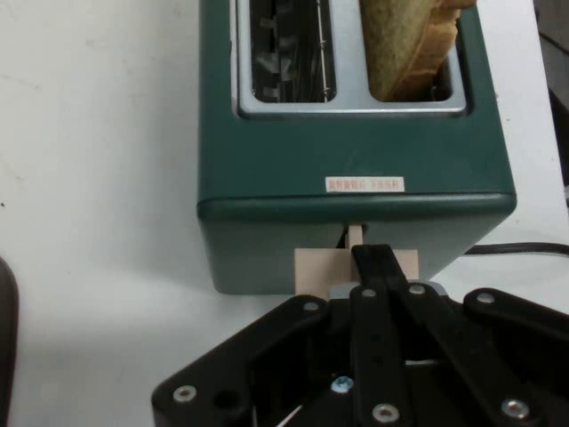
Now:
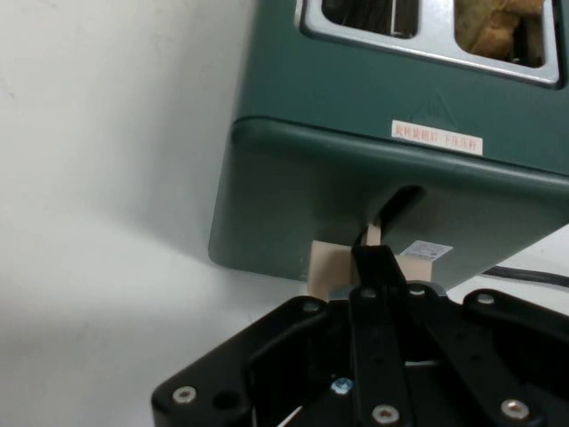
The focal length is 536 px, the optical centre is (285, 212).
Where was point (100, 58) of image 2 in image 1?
[88, 126]
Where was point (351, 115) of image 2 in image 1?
[291, 180]
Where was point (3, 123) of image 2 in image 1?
[15, 204]
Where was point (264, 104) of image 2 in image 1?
[218, 186]
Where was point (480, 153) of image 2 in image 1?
[402, 190]
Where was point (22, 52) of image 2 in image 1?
[19, 136]
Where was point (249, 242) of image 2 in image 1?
[242, 276]
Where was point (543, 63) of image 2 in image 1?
[451, 94]
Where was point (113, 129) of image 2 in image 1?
[111, 189]
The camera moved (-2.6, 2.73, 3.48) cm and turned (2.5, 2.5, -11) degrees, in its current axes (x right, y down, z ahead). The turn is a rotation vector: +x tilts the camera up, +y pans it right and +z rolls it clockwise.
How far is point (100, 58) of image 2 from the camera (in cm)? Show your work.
In image 1: (88, 126)
Lens distortion: small
Corrected for the turn = (88, 126) rotated by (-2.5, -2.5, 11) degrees = (81, 110)
Disparity in y = 110 - 58 = 52 px
Pixels from centre = 110 - 212 = -102 px
Depth = (focal length · move down - pixels from centre · move ahead) / disparity = (536 · 2.73 - (-102) · 3.48) / 52 = (1463.28 - (-354.96)) / 52 = 1818.24 / 52 = 35.0 cm
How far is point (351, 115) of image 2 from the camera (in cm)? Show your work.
In image 1: (291, 180)
Lens distortion: small
Corrected for the turn = (291, 180) rotated by (-2.5, -2.5, 11) degrees = (272, 203)
Disparity in y = 203 - 115 = 88 px
Pixels from centre = 203 - 212 = -9 px
Depth = (focal length · move down - pixels from centre · move ahead) / disparity = (536 · 2.73 - (-9) · 3.48) / 88 = (1463.28 - (-31.32)) / 88 = 1494.6 / 88 = 17.0 cm
